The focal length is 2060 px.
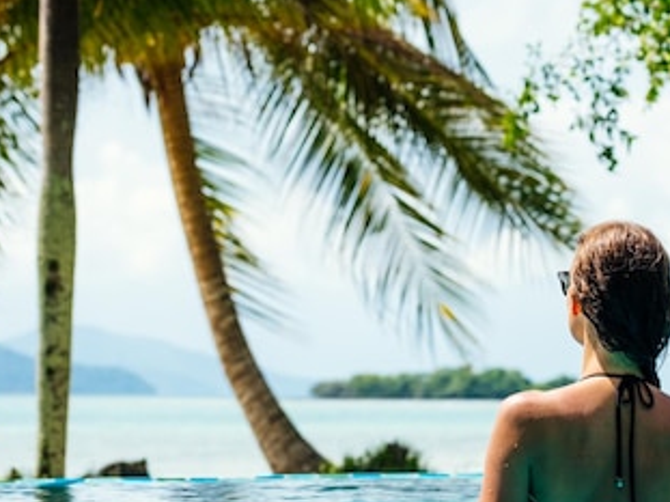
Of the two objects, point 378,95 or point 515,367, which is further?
point 515,367

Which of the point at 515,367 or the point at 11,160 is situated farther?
the point at 515,367

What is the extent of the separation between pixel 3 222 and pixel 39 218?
5.25 m

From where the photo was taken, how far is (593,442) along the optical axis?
226 inches

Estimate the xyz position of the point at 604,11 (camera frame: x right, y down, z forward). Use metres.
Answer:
(1.76, -1.56, 13.37)

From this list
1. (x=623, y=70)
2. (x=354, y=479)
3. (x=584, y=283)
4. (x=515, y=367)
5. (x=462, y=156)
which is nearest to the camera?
(x=584, y=283)

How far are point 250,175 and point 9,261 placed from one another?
242 cm

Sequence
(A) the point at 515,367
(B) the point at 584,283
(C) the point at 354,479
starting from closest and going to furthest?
(B) the point at 584,283, (C) the point at 354,479, (A) the point at 515,367

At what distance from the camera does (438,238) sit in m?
17.9

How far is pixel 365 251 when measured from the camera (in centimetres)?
1817

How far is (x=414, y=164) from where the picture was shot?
17.9 m

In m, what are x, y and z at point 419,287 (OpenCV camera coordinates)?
(0.74, 0.32, 18.02)

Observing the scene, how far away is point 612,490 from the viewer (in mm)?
5846

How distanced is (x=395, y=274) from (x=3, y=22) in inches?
159

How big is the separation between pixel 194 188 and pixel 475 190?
96.8 inches

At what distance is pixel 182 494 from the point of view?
10.1 meters

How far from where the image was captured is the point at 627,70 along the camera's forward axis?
13.4 m

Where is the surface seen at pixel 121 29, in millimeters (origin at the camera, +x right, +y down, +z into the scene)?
(-1686, -1755, 16301)

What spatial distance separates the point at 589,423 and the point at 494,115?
1200cm

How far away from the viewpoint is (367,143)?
58.7 ft

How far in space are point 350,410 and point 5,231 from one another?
6134cm

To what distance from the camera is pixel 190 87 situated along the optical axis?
64.8 ft
